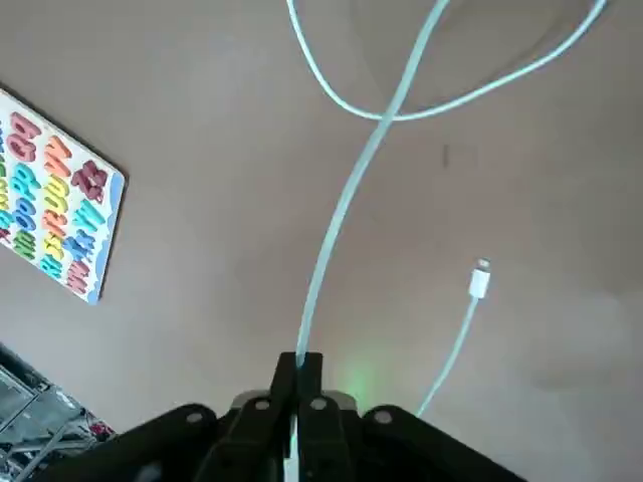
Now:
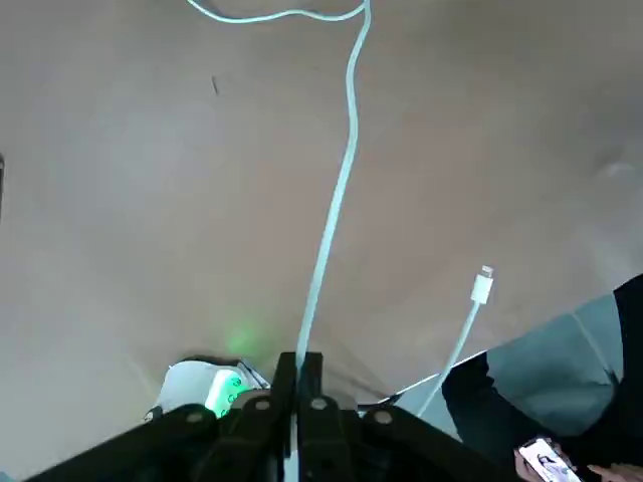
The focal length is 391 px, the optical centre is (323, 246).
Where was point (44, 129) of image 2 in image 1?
[184, 154]
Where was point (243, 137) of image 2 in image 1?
[460, 224]
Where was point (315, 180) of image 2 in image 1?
[543, 294]
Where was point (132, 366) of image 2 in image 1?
[235, 388]
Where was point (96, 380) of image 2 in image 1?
[195, 387]
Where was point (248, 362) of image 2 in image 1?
hidden
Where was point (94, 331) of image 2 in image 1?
[202, 352]
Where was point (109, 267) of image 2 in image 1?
[232, 306]
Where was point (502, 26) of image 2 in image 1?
out of view
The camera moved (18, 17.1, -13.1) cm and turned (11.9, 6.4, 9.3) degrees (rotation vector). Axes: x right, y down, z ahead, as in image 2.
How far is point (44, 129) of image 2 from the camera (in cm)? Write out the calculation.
In image 1: (184, 154)
Lens distortion: small
Without the rotation = (184, 154) rotated by (-11.9, -6.4, -9.3) degrees = (129, 262)
Disparity in y = 262 - 129 = 133 px
Pixels from centre = 262 - 246 = 16 px
Depth = (focal length * move down - pixels from centre * move ahead) / disparity = (391 * 17.1 - 16 * (-13.1)) / 133 = (6686.1 - (-209.6)) / 133 = 6895.7 / 133 = 51.8 cm
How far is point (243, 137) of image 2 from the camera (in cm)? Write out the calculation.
In image 1: (460, 224)
Lens distortion: small
Without the rotation = (460, 224) rotated by (-11.9, -6.4, -9.3) degrees = (414, 287)
Disparity in x = 414 - 243 = 171 px
Pixels from centre = 414 - 323 = 91 px
Depth = (focal length * move right - pixels from centre * move ahead) / disparity = (391 * 18 - 91 * (-13.1)) / 171 = (7038 - (-1192.1)) / 171 = 8230.1 / 171 = 48.1 cm
